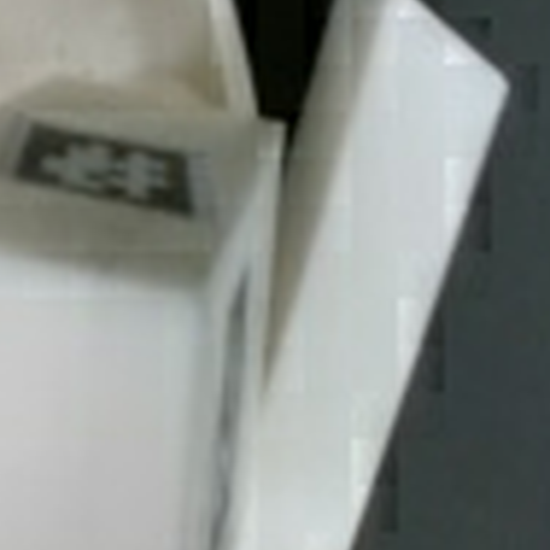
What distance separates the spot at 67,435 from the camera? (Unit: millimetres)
It's about 81 millimetres away.
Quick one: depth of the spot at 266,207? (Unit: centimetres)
It's roughly 12.9 centimetres from the lens.
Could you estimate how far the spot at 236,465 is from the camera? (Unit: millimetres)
Estimated at 131 millimetres.
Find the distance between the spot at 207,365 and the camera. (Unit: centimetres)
That's 8.8 centimetres.
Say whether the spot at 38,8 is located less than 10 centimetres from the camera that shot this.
no
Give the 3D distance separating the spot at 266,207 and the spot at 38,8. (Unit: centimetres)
About 5.3 centimetres apart.
